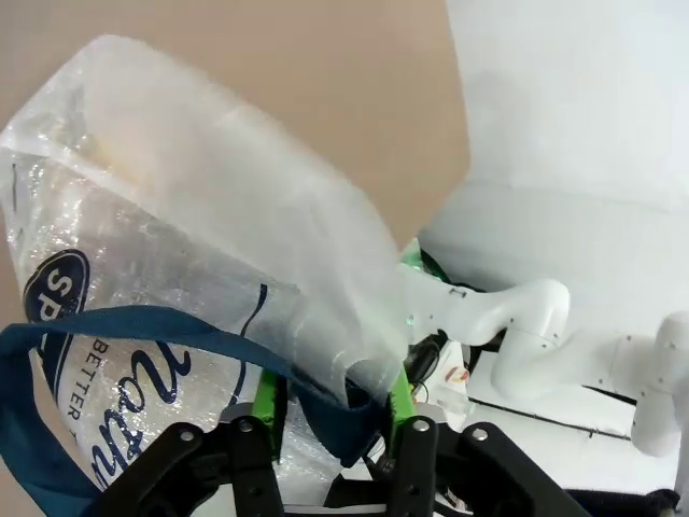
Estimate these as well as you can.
The camera depth at the spot at pixel 158,405 is 14.9 cm.
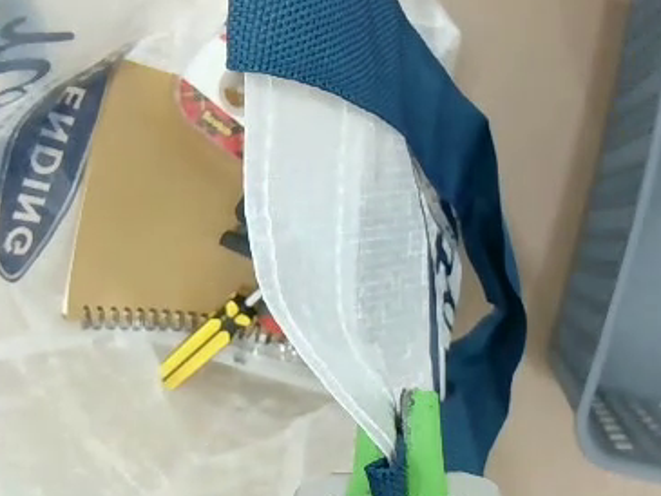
The camera depth at the spot at pixel 185,451 is 32.3 cm.
